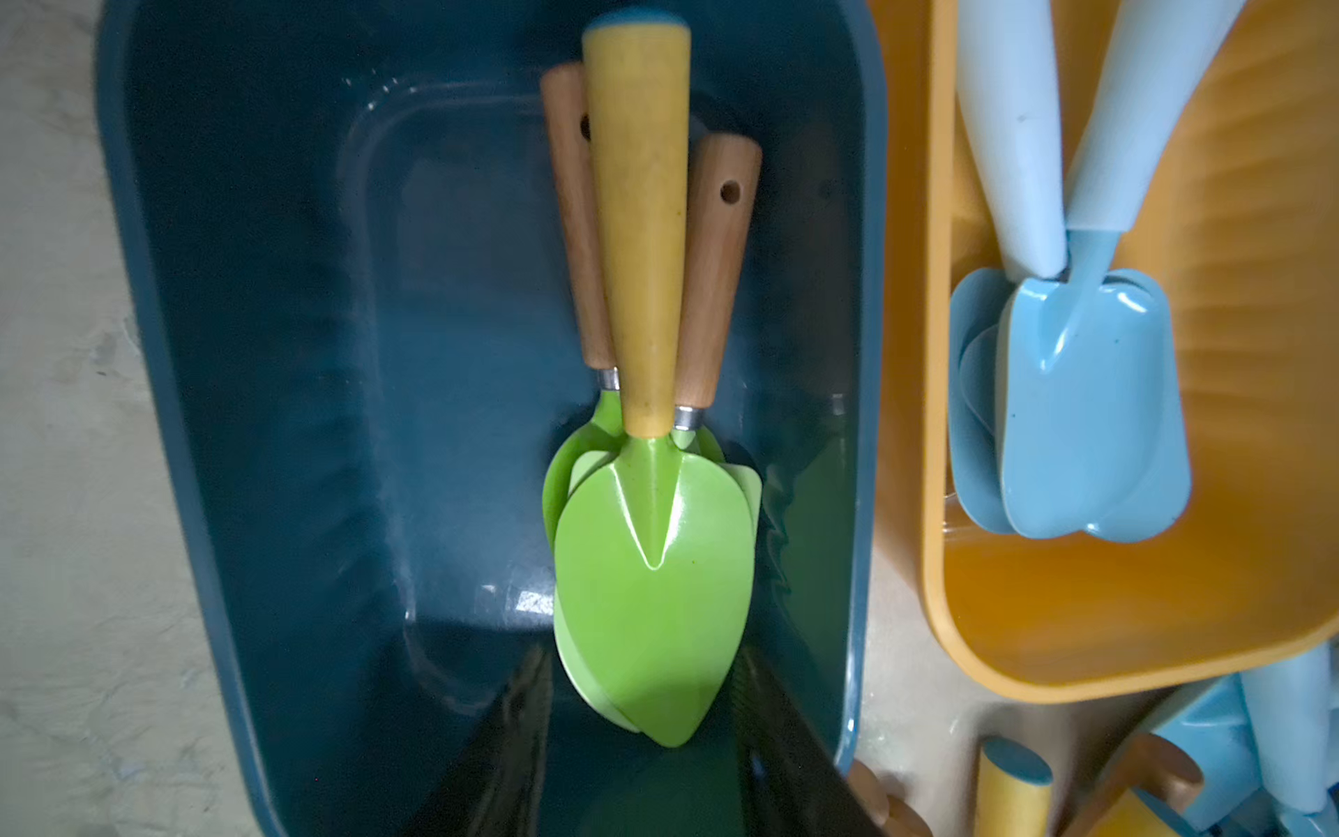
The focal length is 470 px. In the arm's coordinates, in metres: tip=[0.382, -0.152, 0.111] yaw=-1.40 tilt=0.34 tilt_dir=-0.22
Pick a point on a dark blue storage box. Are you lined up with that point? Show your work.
Dark blue storage box: pixel (217, 363)
Where the gripper would land: (627, 537)
Gap right in the image ≈ -0.097 m
Gap up in the image ≈ 0.057 m
Image right, in the arm's axes = (cos(yaw), sin(yaw)) = (cos(-1.40), sin(-1.40)) = (0.170, -0.985)
Image up, in the arm's axes = (-sin(yaw), cos(yaw)) = (0.985, 0.170)
Move = gap right × image right + gap up × image up = -0.097 × (0.170, -0.985) + 0.057 × (0.985, 0.170) = (0.040, 0.105) m
New position = tip + move = (0.382, -0.152) + (0.040, 0.105) = (0.422, -0.047) m
Length of the move = √(0.040² + 0.105²) = 0.112 m
Lined up (within 0.02 m)? 0.112 ≥ 0.02, so no
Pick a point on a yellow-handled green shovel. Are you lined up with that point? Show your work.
Yellow-handled green shovel: pixel (642, 253)
Where the gripper would land: (627, 537)
Gap right in the image ≈ 0.003 m
Gap up in the image ≈ 0.083 m
Image right, in the arm's axes = (cos(yaw), sin(yaw)) = (cos(-1.40), sin(-1.40)) = (0.170, -0.985)
Image up, in the arm's axes = (-sin(yaw), cos(yaw)) = (0.985, 0.170)
Move = gap right × image right + gap up × image up = 0.003 × (0.170, -0.985) + 0.083 × (0.985, 0.170) = (0.082, 0.011) m
New position = tip + move = (0.382, -0.152) + (0.082, 0.011) = (0.464, -0.141) m
Length of the move = √(0.082² + 0.011²) = 0.083 m
Lined up (within 0.02 m)? 0.083 ≥ 0.02, so no
